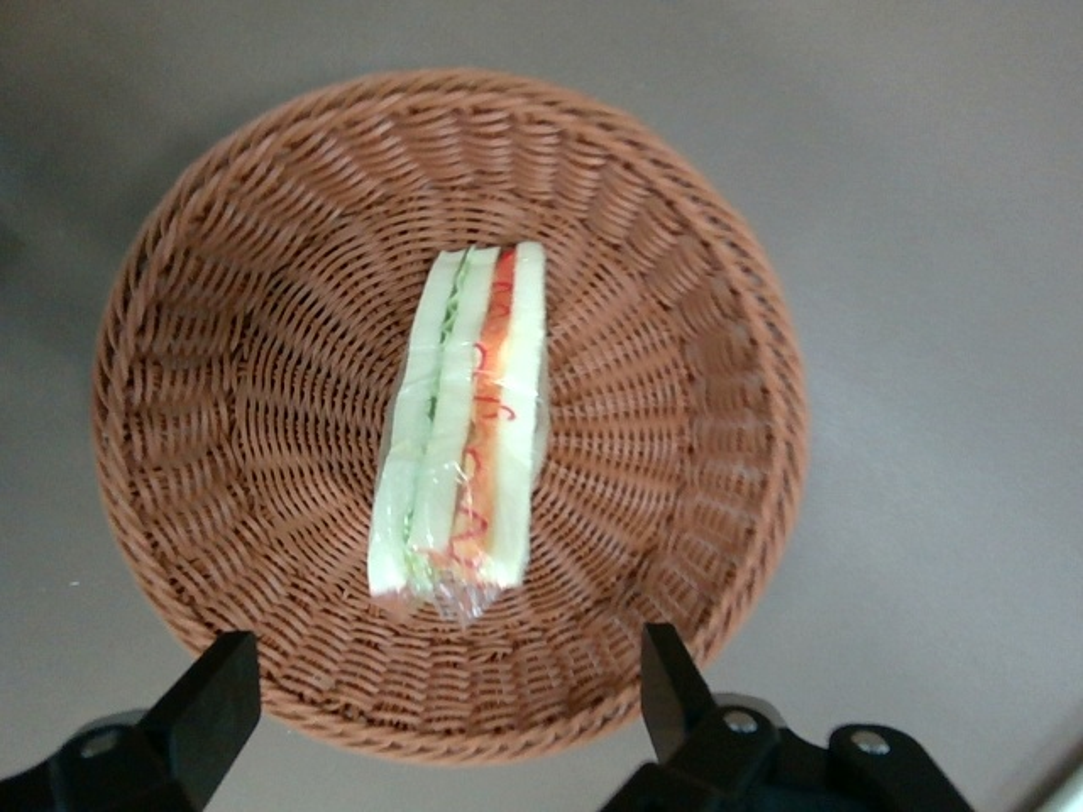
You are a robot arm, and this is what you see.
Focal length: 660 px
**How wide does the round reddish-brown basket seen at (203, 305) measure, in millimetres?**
About 291 mm.

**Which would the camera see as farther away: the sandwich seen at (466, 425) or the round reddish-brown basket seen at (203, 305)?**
The round reddish-brown basket.

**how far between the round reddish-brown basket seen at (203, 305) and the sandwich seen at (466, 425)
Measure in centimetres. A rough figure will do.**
About 14 cm.

